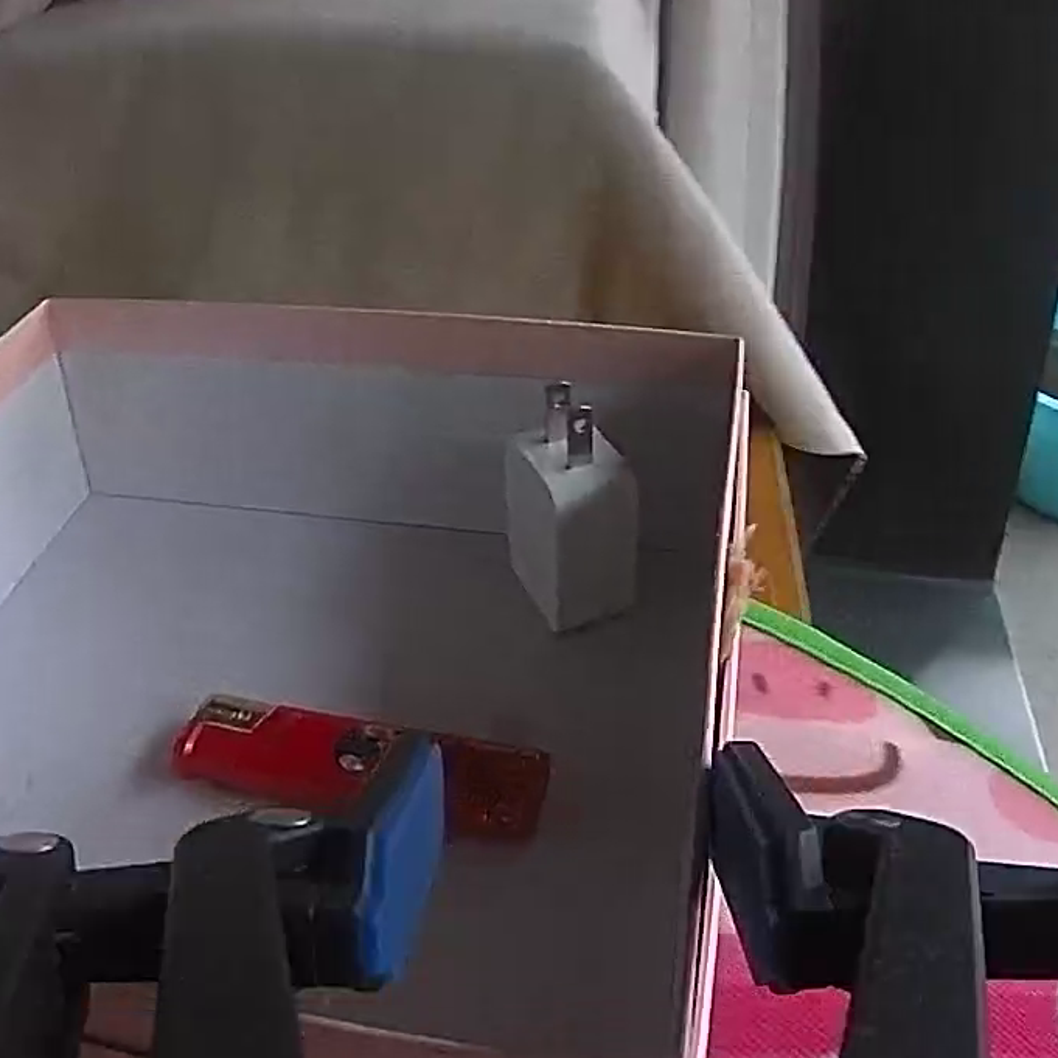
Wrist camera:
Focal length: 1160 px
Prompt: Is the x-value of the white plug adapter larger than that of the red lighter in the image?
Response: yes

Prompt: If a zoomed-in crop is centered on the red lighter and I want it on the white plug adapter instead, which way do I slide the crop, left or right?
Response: right

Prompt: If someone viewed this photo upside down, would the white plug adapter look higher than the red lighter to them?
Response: no

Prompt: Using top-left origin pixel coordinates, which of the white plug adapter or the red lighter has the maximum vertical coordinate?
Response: the red lighter

